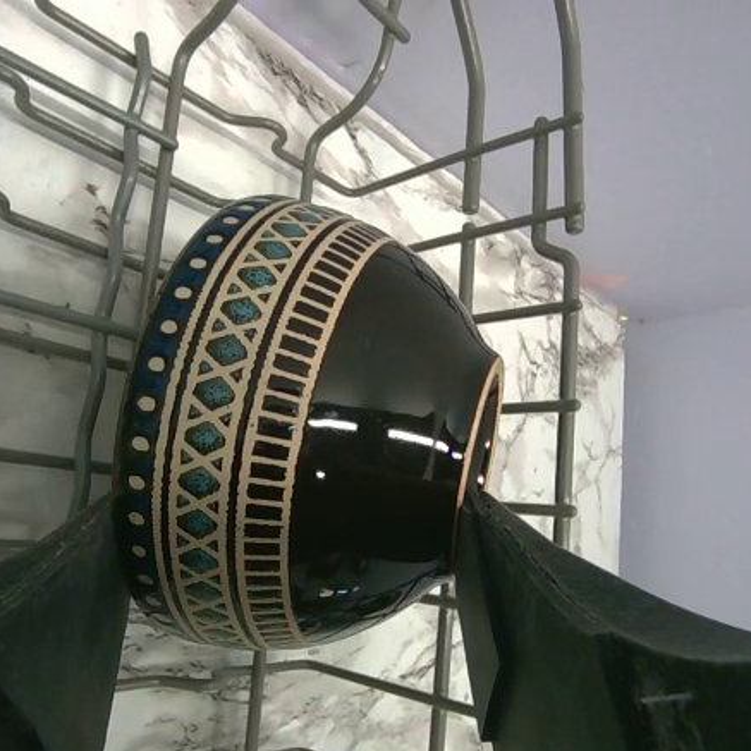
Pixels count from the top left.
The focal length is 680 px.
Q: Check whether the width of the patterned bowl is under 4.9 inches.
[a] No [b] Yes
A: b
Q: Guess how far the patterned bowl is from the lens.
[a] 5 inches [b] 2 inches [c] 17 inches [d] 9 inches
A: a
